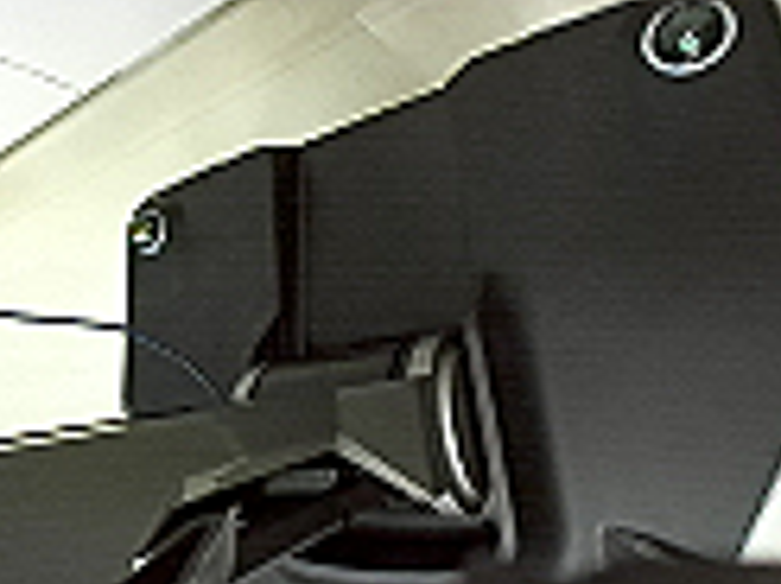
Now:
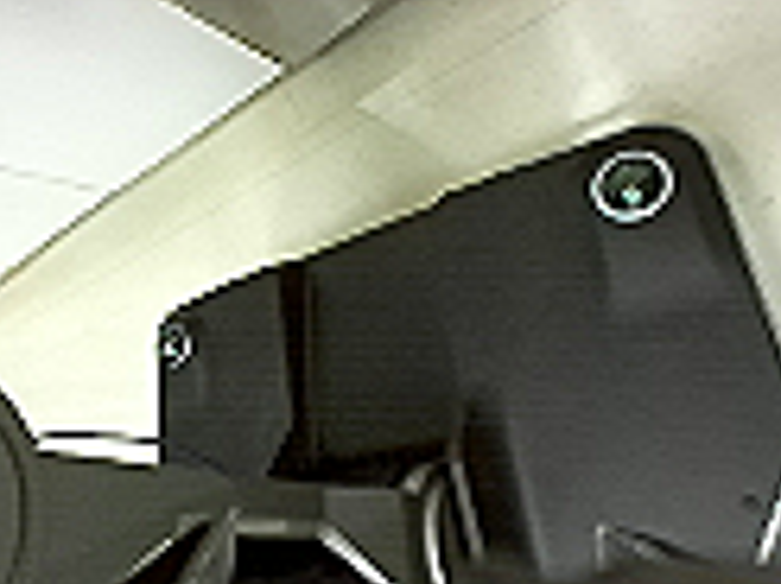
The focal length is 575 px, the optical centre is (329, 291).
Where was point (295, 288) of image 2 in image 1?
[288, 175]
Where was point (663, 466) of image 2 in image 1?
[701, 337]
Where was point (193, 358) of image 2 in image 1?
[168, 246]
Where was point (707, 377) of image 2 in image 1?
[758, 240]
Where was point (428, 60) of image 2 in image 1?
out of view
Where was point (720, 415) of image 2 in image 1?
[770, 280]
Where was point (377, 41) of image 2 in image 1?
out of view
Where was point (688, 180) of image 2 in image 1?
[753, 29]
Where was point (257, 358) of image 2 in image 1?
[243, 244]
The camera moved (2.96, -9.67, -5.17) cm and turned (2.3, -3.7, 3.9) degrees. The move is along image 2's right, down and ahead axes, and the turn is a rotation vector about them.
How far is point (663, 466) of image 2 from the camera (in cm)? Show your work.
Match in image 1: (701, 337)
Lens distortion: small
Without the rotation = (701, 337) rotated by (-2.3, 3.7, -3.9) degrees = (761, 335)
Disparity in y = 335 - 466 = -131 px
Pixels from centre = 335 - 291 = 44 px
Depth = (focal length · move down - pixels from centre · move ahead) / disparity = (575 · (-9.67) - 44 · (-5.17)) / (-131) = (-5560.25 - (-227.48)) / (-131) = -5332.77 / (-131) = 40.7 cm
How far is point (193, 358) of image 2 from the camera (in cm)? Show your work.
Match in image 1: (168, 246)
Lens distortion: small
Without the rotation = (168, 246) rotated by (-2.3, 3.7, -3.9) degrees = (206, 279)
Disparity in y = 279 - 358 = -79 px
Pixels from centre = 279 - 291 = -12 px
Depth = (focal length · move down - pixels from centre · move ahead) / disparity = (575 · (-9.67) - (-12) · (-5.17)) / (-79) = (-5560.25 - 62.04) / (-79) = -5622.29 / (-79) = 71.2 cm
